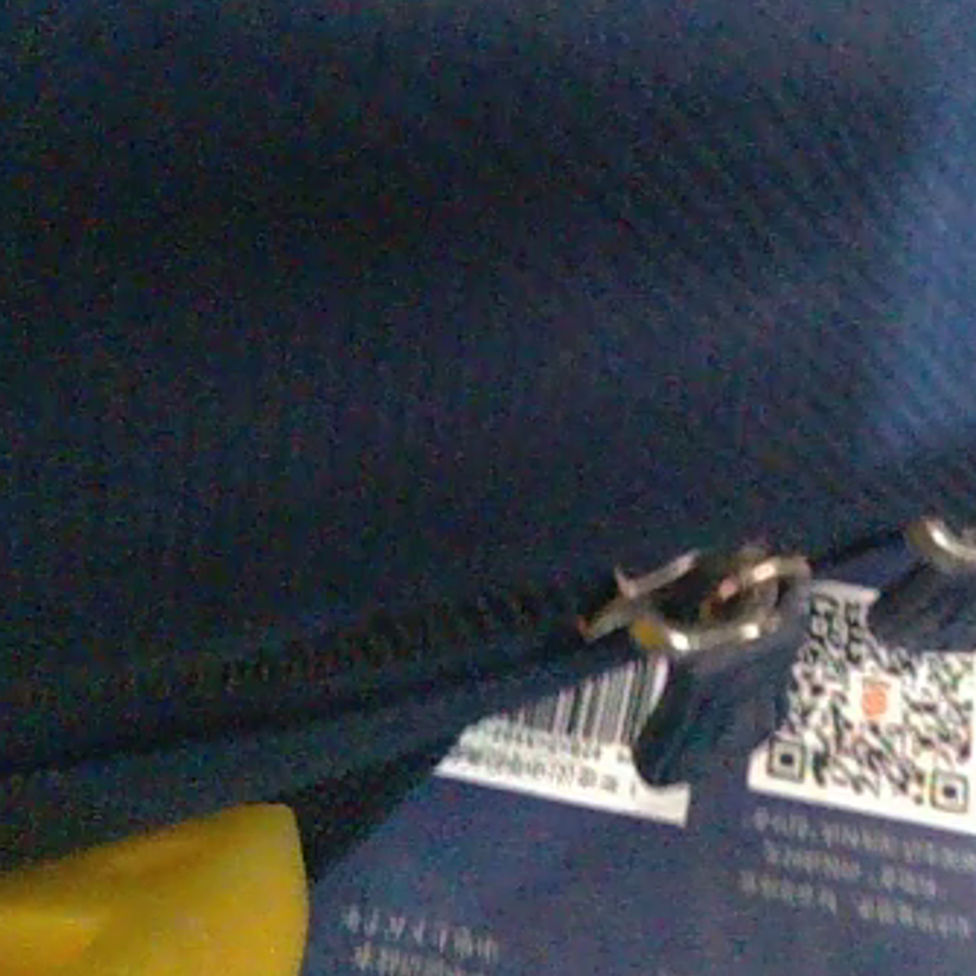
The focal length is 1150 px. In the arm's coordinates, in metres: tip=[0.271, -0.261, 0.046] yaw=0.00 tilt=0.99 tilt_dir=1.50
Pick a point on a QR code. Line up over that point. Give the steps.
QR code: pixel (884, 738)
Where the gripper would land: (620, 880)
Offset right in the image ≈ 0.029 m
Offset up in the image ≈ 0.015 m
Image right, in the arm's axes = (cos(yaw), sin(yaw)) = (cos(0.00), sin(0.00)) = (1.000, 0.000)
Image up, in the arm's axes = (-sin(yaw), cos(yaw)) = (0.000, 1.000)
Move = offset right × image right + offset up × image up = 0.029 × (1.000, 0.000) + 0.015 × (0.000, 1.000) = (0.029, 0.015) m
New position = tip + move = (0.271, -0.261) + (0.029, 0.015) = (0.300, -0.246) m
Distance to move = √(0.029² + 0.015²) = 0.033 m
Lined up to begin with (within 0.02 m)? 0.033 ≥ 0.02, so no
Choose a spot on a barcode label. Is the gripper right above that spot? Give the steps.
Barcode label: pixel (560, 747)
Where the gripper would land: (620, 880)
Offset right in the image ≈ -0.006 m
Offset up in the image ≈ 0.014 m
Image right, in the arm's axes = (cos(yaw), sin(yaw)) = (cos(0.00), sin(0.00)) = (1.000, 0.000)
Image up, in the arm's axes = (-sin(yaw), cos(yaw)) = (0.000, 1.000)
Move = offset right × image right + offset up × image up = -0.006 × (1.000, 0.000) + 0.014 × (0.000, 1.000) = (-0.006, 0.014) m
New position = tip + move = (0.271, -0.261) + (-0.006, 0.014) = (0.265, -0.247) m
Distance to move = √((-0.006)² + 0.014²) = 0.015 m
Lined up (within 0.02 m)? 0.015 < 0.02, so yes
